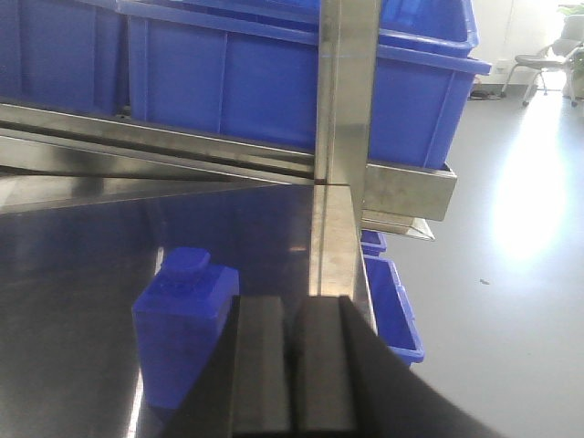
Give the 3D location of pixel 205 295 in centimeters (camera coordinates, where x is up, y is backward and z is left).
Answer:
(-4.6, -22.8, 4.3)

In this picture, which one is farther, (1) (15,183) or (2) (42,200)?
(1) (15,183)

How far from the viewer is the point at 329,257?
0.40 m

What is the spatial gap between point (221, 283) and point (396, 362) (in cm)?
16.3

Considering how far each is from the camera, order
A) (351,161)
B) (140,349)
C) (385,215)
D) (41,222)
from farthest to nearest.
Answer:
(385,215) > (351,161) > (41,222) > (140,349)

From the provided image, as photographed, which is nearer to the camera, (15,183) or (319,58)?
(319,58)

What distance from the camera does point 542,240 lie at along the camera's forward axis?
2049 millimetres

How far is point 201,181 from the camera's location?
569 millimetres

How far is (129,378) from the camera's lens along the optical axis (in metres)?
0.27

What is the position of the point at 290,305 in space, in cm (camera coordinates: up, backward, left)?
(-7.9, -35.4, 0.1)

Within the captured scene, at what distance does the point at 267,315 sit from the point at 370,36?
439mm

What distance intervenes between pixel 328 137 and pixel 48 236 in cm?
31.1

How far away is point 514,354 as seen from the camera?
1406 millimetres

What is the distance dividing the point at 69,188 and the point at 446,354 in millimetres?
1233

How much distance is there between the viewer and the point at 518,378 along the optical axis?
4.339 ft

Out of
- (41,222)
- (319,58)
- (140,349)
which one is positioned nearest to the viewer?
(140,349)

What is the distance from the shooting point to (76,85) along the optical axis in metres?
0.65

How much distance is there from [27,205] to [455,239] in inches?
73.54

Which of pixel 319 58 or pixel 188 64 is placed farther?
pixel 188 64

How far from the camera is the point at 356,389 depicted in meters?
0.08

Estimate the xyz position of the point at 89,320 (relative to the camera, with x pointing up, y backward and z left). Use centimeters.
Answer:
(-8.2, -32.0, 14.1)

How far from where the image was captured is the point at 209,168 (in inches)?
22.62

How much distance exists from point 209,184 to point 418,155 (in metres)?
0.28
